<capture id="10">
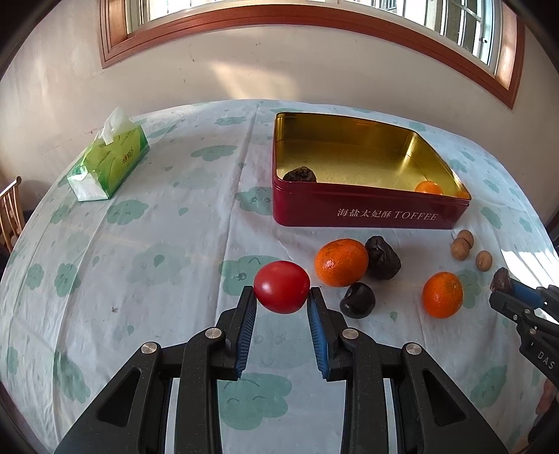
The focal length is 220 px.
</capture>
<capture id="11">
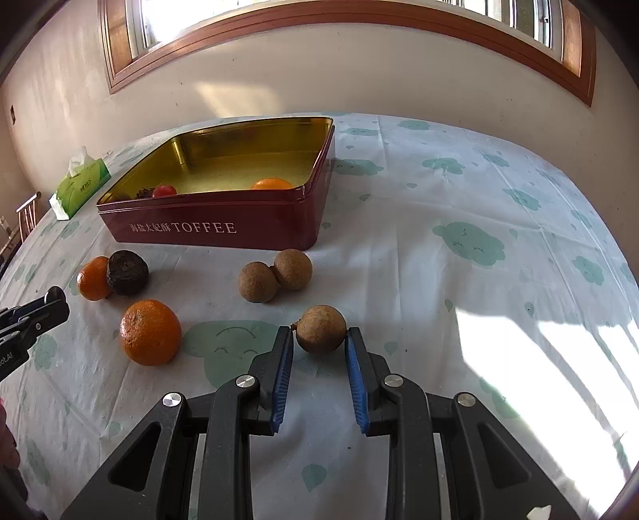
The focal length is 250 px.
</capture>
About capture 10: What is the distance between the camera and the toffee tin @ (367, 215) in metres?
It's about 0.194 metres away.
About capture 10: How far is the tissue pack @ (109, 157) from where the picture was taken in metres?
Somewhere near 0.219 metres.
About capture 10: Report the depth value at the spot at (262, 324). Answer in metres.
Its depth is about 0.149 metres.
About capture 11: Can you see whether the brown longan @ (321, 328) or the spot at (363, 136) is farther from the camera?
The spot at (363, 136) is further away.
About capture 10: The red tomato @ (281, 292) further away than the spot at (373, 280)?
No
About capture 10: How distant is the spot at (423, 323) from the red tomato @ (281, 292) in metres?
About 0.138 metres apart.
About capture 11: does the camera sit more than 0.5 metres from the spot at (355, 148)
No
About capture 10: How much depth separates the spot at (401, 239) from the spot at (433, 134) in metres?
The gap is 0.210 metres.
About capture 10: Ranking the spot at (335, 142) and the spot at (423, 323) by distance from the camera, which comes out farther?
I'd go with the spot at (335, 142).
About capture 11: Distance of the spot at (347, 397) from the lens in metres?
0.110 metres from the camera.
